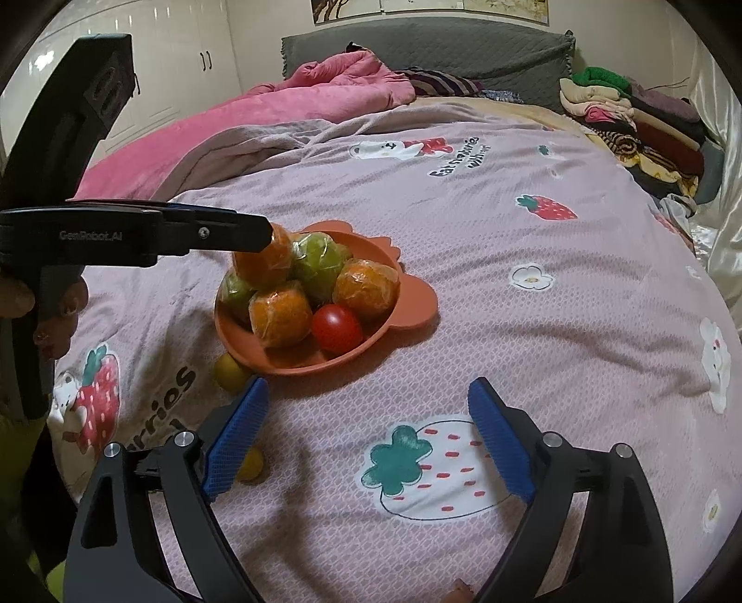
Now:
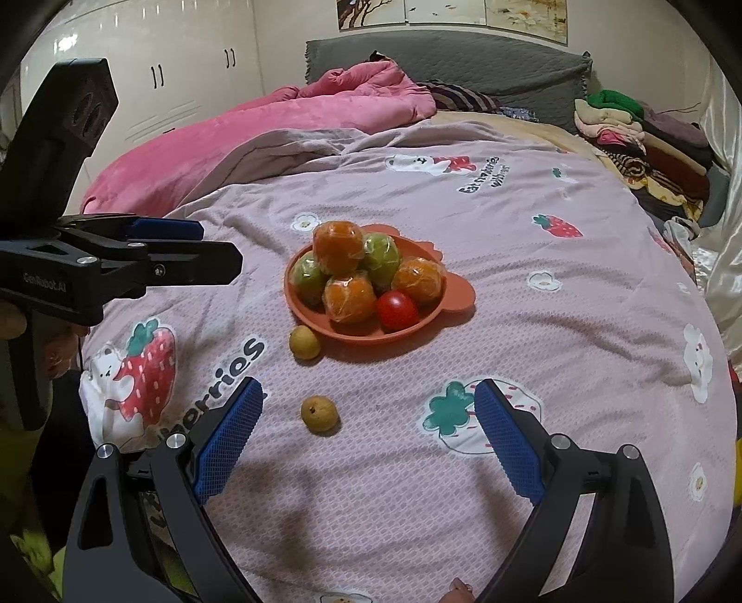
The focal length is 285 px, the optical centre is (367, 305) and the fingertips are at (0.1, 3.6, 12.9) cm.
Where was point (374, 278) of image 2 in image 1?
[310, 288]
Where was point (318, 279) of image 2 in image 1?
[246, 294]
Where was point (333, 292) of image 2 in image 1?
[256, 312]
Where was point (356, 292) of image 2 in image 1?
[281, 310]
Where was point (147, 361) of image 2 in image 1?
[95, 391]
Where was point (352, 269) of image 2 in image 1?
[280, 281]
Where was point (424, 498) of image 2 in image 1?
[357, 571]
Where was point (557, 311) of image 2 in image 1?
[548, 318]
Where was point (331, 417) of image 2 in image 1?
[256, 465]
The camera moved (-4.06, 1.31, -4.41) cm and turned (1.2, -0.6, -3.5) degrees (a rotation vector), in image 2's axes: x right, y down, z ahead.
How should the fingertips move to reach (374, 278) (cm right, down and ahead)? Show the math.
In image 1: (310, 288)
Lens distortion: small
With the camera's turn undone = (310, 288) rotated by (-1.2, 0.6, 3.5) degrees = (314, 291)
Parallax in x = 314 - 374 = -60 px
Pixels from centre = 314 - 367 = -53 px
Depth = (focal length * move right - pixels from centre * move ahead) / parallax = (285 * (-4.06) - (-53) * (-4.41)) / (-60) = (-1157.1 - 233.73) / (-60) = -1390.83 / (-60) = 23.2 cm
Right of the camera = (x - centre x) * depth / focal length = (374 - 367) * 23.2 / 285 = 0.6 cm
Down from the camera = (y - centre y) * depth / focal length = (278 - 305) * 23.2 / 285 = -2.2 cm
Offset = (right, down, depth) - fingertips = (0.6, -2.2, 23.2) - (0.1, 3.6, 12.9) = (0.5, -5.8, 10.3) cm
Would the fingertips close on that exact spot? no
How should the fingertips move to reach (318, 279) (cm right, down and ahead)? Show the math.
In image 1: (246, 294)
Lens distortion: too large to triangulate
Estimated depth: about 22.5 cm
Right of the camera = (x - centre x) * depth / focal length = (318 - 367) * 22.5 / 285 = -3.9 cm
Down from the camera = (y - centre y) * depth / focal length = (279 - 305) * 22.5 / 285 = -2.1 cm
Offset = (right, down, depth) - fingertips = (-3.9, -2.1, 22.5) - (0.1, 3.6, 12.9) = (-4.0, -5.7, 9.6) cm
Would the fingertips close on that exact spot? no
